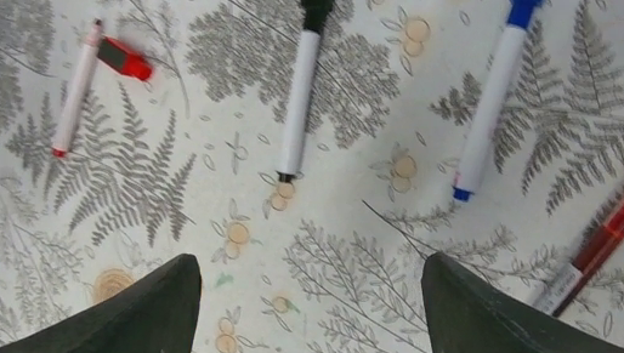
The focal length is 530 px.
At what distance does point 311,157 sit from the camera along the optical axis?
0.833ft

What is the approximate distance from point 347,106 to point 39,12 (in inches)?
8.71

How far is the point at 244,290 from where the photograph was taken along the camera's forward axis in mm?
271

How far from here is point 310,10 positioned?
0.800ft

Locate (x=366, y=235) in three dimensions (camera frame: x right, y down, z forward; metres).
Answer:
(0.025, 0.028, 0.242)

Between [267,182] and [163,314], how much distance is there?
0.511ft

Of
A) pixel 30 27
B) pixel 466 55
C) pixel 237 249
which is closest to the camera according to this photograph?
pixel 466 55

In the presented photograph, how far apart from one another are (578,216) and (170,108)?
208mm

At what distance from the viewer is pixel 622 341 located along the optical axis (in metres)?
0.198

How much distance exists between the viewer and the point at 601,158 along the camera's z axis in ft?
0.658

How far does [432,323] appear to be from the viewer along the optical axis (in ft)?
0.438

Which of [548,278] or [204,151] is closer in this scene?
[548,278]

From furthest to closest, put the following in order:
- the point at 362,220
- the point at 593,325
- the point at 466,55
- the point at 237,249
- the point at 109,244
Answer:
the point at 109,244 → the point at 237,249 → the point at 362,220 → the point at 466,55 → the point at 593,325

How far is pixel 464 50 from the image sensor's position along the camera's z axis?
223 mm

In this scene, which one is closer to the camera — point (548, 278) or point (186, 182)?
point (548, 278)

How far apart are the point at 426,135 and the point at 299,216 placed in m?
0.073

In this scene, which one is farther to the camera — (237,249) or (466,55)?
(237,249)

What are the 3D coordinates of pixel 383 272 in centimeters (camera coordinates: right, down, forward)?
(3.2, 4.4, 23.9)

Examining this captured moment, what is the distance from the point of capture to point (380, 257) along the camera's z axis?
0.239 m

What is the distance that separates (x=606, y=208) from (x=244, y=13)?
7.40 inches

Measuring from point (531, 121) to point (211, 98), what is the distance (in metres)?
0.157

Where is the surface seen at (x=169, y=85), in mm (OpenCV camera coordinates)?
(-78, -50, 291)

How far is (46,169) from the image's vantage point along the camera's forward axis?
1.099 ft
